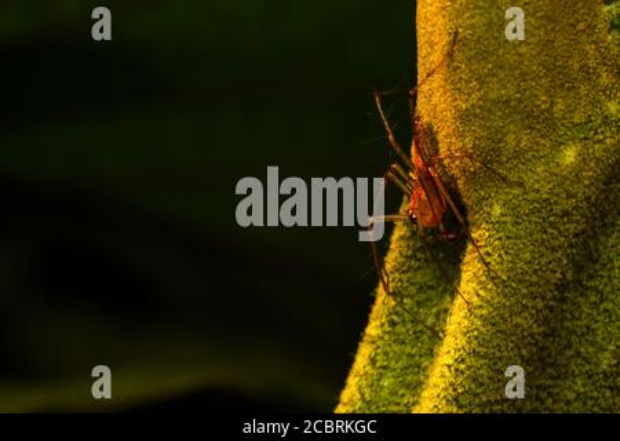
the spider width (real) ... 0.4 inches
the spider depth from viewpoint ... 3.6 inches
